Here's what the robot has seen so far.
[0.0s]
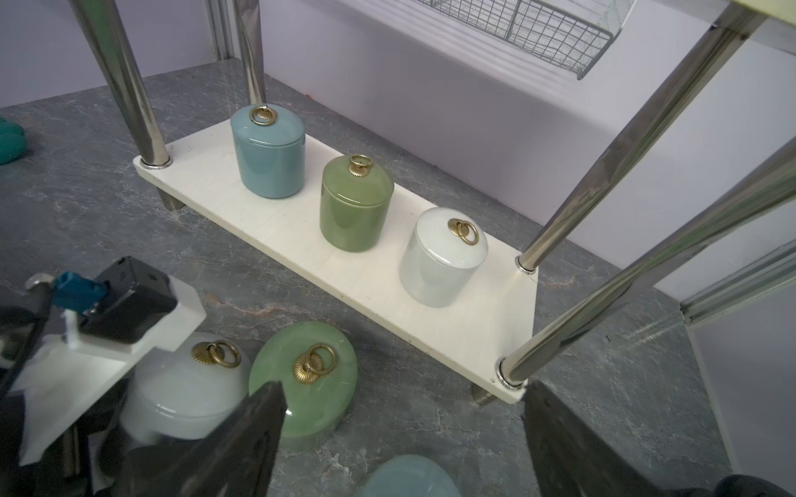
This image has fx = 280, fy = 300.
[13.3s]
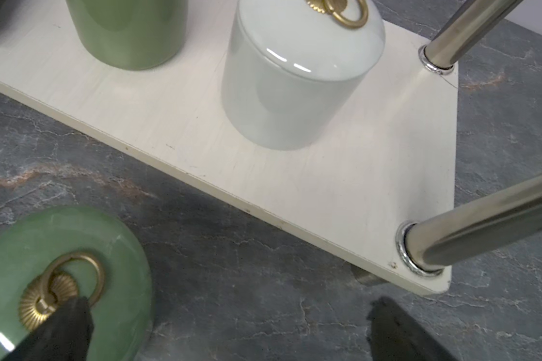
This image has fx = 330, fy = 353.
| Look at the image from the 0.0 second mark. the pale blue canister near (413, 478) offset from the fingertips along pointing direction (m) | 0.05 |
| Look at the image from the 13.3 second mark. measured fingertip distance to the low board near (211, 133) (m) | 0.13 |
